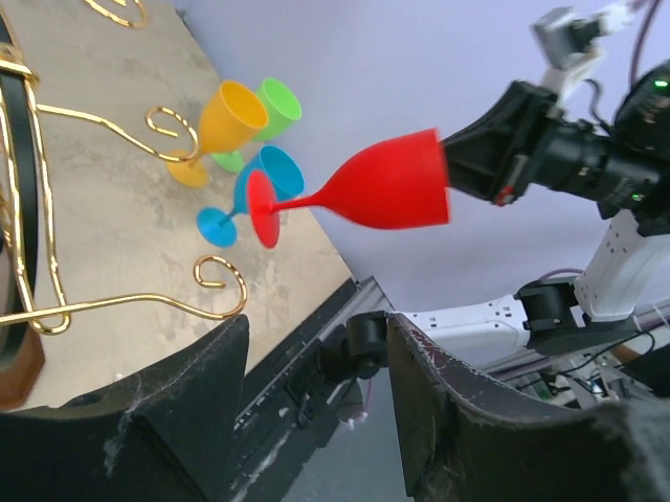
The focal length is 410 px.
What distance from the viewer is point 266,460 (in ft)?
1.735

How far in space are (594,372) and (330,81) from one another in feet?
2.524

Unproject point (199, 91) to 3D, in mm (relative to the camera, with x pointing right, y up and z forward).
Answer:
(-279, 323, 799)

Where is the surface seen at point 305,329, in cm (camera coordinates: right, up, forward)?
(-6.1, -13.1, 71.0)

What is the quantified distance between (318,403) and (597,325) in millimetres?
411

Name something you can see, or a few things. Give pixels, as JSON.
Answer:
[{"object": "red glass", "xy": [387, 188]}]

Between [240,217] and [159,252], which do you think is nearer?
[159,252]

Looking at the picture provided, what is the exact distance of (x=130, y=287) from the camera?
20.02 inches

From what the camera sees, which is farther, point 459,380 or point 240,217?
point 240,217

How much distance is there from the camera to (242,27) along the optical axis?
87.3 cm

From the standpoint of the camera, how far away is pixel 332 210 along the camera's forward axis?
37.2 cm

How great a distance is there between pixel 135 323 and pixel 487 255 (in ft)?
2.091

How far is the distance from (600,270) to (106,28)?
849mm

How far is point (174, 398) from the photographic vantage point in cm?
7.8

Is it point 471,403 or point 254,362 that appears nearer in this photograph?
point 471,403

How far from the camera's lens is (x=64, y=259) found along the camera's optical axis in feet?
1.525

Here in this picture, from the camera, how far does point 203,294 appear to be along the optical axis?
58.6 centimetres

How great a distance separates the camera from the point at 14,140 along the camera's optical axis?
198 millimetres
